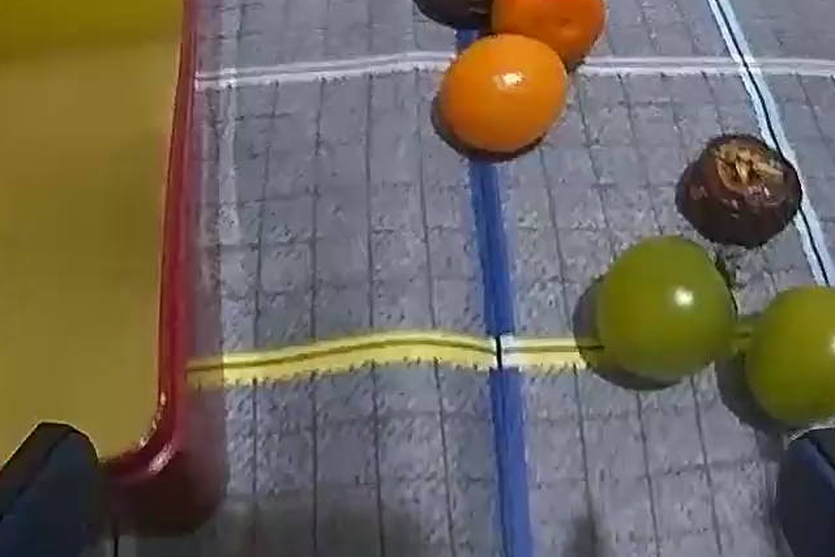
Would the green tomato at column 662, row 304 make it through a 1cm-wide passage?
A: Yes
B: No
B
